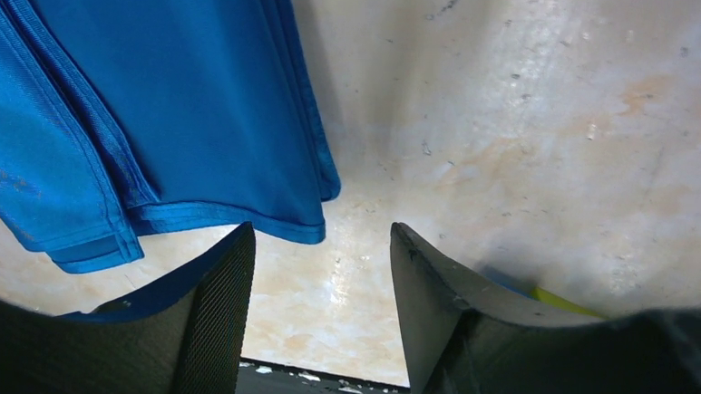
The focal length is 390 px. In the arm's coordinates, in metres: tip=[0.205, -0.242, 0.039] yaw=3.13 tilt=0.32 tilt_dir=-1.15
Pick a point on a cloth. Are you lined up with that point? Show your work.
Cloth: pixel (128, 123)
Going straight down, the gripper lands at: (324, 223)
Gap right in the picture ≈ -0.087 m
Gap up in the picture ≈ 0.028 m
Picture right, in the arm's axes = (cos(yaw), sin(yaw)) = (cos(3.13), sin(3.13)) = (-1.000, 0.012)
Picture up, in the arm's axes = (-sin(yaw), cos(yaw)) = (-0.012, -1.000)
Move = gap right × picture right + gap up × picture up = -0.087 × (-1.000, 0.012) + 0.028 × (-0.012, -1.000) = (0.087, -0.029) m
Goal = tip + move = (0.205, -0.242) + (0.087, -0.029) = (0.292, -0.271) m
Distance to move = √(0.087² + (-0.029)²) = 0.092 m
Lined up (within 0.02 m)? 0.092 ≥ 0.02, so no
